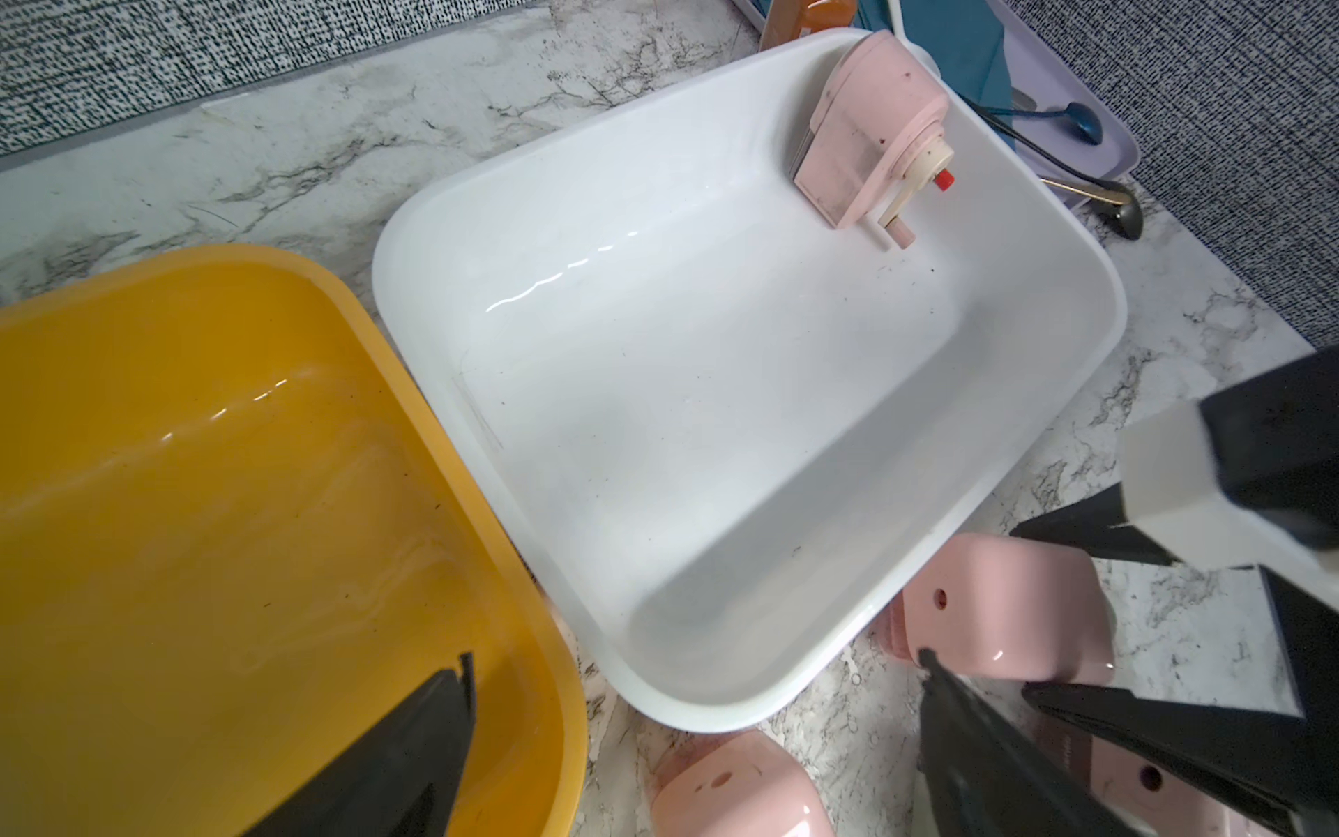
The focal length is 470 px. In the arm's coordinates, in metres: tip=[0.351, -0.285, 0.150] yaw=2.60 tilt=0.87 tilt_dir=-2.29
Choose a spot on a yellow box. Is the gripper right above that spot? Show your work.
Yellow box: pixel (218, 471)
Spot straight below the gripper: (643, 665)
Error right in the picture ~ -0.187 m
Error up in the picture ~ 0.072 m
Picture right, in the arm's axes = (cos(yaw), sin(yaw)) = (cos(2.60), sin(2.60)) = (-0.857, 0.516)
Picture up, in the arm's axes = (-sin(yaw), cos(yaw)) = (-0.516, -0.857)
Move = error right * picture right + error up * picture up = -0.187 * (-0.857, 0.516) + 0.072 * (-0.516, -0.857) = (0.123, -0.158) m
Target = tip + move = (0.351, -0.285) + (0.123, -0.158) = (0.474, -0.443) m
Distance to move = sqrt(0.123**2 + (-0.158)**2) = 0.200 m
Lined up (within 0.02 m)? 0.200 >= 0.02, so no
